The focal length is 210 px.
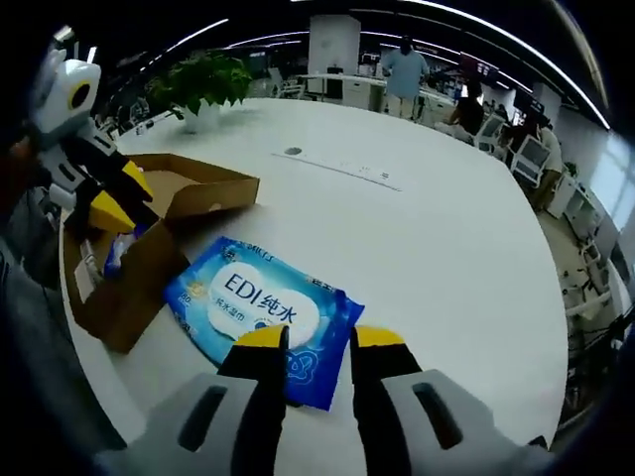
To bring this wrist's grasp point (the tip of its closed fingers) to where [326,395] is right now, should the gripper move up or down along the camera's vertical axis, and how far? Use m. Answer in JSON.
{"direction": "down", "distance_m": 0.066}

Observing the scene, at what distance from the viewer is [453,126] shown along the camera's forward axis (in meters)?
1.72

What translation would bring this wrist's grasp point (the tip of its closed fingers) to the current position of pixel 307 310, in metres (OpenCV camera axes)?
(-0.021, 0.011, 0.045)

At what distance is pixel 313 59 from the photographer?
395.3cm

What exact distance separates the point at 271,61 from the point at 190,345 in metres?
6.41

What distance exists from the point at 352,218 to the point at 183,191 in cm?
22.6

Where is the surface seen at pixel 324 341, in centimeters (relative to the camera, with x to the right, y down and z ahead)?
(0.5, 8.7, 15.4)

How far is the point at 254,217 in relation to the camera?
29.9 cm

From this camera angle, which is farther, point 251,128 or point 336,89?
point 336,89

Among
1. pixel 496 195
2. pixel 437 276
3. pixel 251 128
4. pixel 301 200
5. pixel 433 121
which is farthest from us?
pixel 433 121

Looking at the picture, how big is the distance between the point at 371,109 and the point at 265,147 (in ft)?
9.49

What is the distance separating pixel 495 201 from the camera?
1.238ft

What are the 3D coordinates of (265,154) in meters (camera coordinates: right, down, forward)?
(-0.121, -0.183, 0.443)

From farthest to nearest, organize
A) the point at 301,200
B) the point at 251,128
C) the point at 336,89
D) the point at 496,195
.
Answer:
the point at 336,89 → the point at 251,128 → the point at 496,195 → the point at 301,200

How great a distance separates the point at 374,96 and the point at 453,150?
2.66 meters

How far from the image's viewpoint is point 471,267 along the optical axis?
0.809 ft

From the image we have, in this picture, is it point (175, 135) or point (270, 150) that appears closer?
point (270, 150)

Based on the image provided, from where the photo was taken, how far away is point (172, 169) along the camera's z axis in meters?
0.37

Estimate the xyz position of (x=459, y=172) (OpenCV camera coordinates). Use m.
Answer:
(0.382, -0.169, 0.456)

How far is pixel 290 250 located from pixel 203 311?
0.425ft

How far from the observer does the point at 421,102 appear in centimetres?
209.7

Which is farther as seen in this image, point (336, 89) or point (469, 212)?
point (336, 89)

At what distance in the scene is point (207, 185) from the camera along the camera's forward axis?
202mm

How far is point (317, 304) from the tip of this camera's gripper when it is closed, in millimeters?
51

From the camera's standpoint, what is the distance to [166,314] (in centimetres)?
18.4

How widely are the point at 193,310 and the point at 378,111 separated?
11.669 ft

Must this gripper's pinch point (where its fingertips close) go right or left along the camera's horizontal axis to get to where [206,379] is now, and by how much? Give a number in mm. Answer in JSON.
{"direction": "left", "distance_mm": 51}
